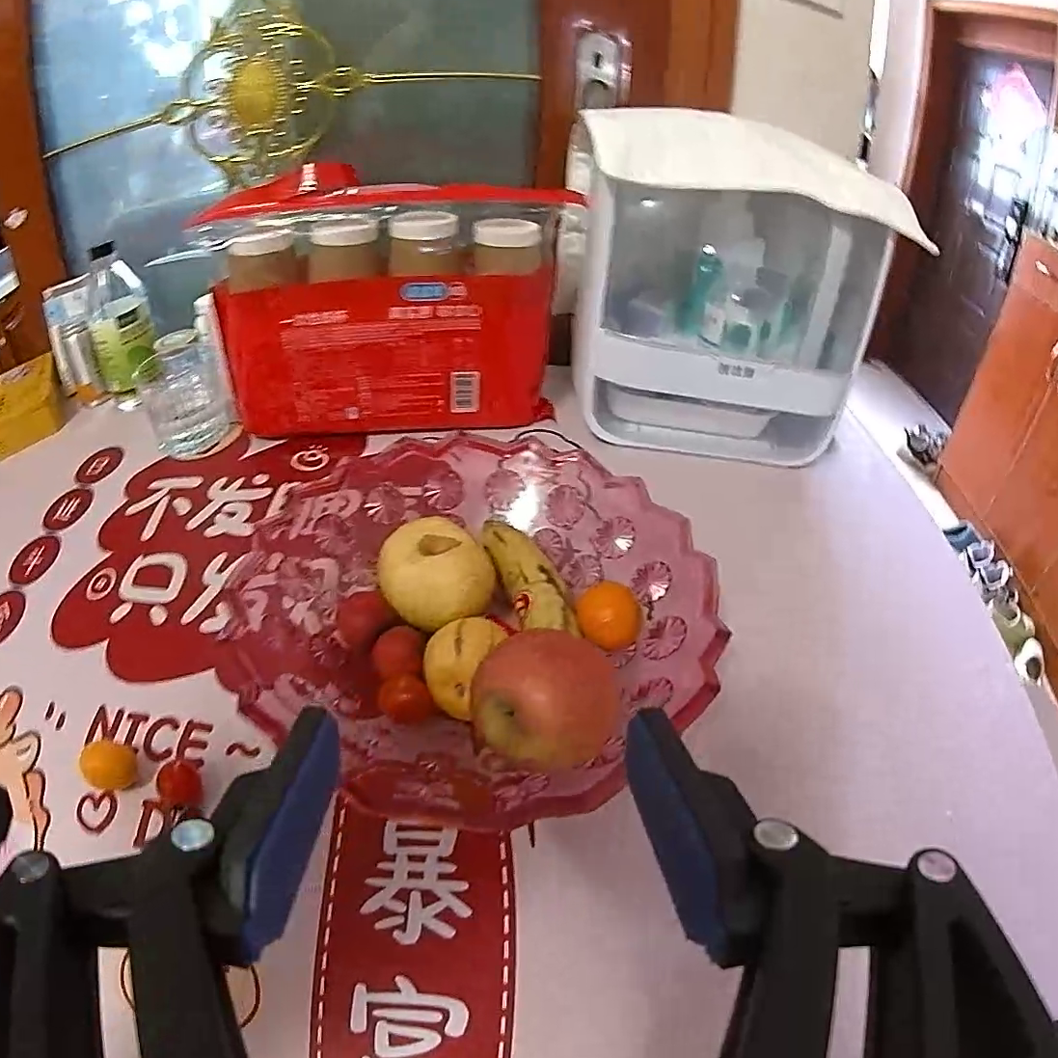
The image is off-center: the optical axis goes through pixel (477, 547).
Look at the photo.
quick one: x, y, z of the banana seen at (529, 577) from the camera in centimeters? axes x right, y down, z forward. (2.8, 0.7, 34.4)
Output the position of the red apple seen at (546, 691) relative to the camera: x, y, z in centimeters, axes x right, y down, z forward. (2.7, 5.4, 24.6)
